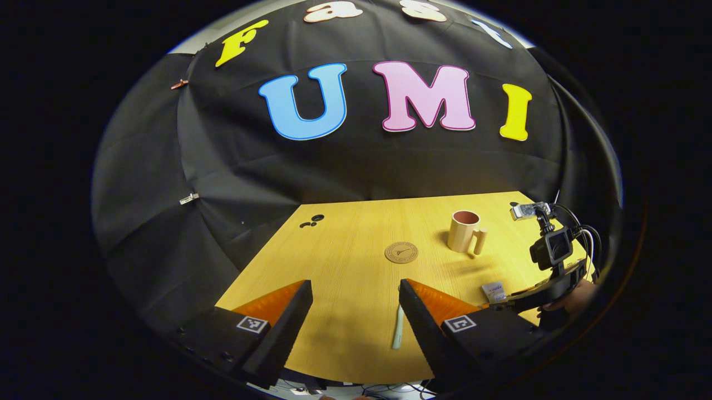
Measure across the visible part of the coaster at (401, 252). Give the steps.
Actual size ≈ 9.0 cm
Opposite edges: (384, 252), (418, 252)
Size in pixels = 418 - 384 = 34 px
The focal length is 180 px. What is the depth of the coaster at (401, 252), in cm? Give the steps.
Depth = focal length * actual size / size in pixels = 180 * 9.0 / 34 = 47.6 cm
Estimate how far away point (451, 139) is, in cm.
55.2
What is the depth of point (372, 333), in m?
0.238
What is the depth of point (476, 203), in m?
0.614
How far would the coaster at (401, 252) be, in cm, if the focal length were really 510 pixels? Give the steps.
Depth = focal length * actual size / size in pixels = 510 * 9.0 / 34 = 135.0 cm
